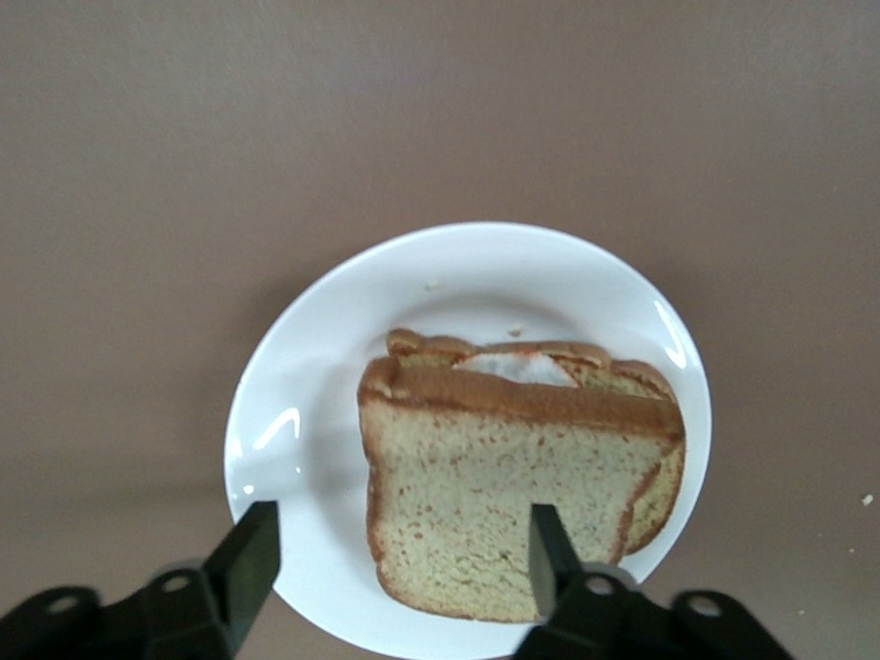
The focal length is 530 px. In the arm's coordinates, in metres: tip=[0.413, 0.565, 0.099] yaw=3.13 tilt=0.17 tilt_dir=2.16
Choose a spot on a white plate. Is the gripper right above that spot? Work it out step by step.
White plate: pixel (316, 428)
Going straight down, the gripper lands at: (403, 453)
Error right in the image ≈ -0.039 m
Error up in the image ≈ -0.007 m, after correcting for the viewing angle (in raw pixels, the point is above the landing spot)
Image right, in the arm's axes = (cos(yaw), sin(yaw)) = (cos(3.13), sin(3.13)) = (-1.000, 0.012)
Image up, in the arm's axes = (-sin(yaw), cos(yaw)) = (-0.012, -1.000)
Move = error right × image right + error up × image up = -0.039 × (-1.000, 0.012) + (-0.007) × (-0.012, -1.000) = (0.039, 0.007) m
Target = tip + move = (0.413, 0.565) + (0.039, 0.007) = (0.452, 0.572) m
Length of the move = √(0.039² + 0.007²) = 0.040 m
Lined up (within 0.02 m)? 0.040 ≥ 0.02, so no
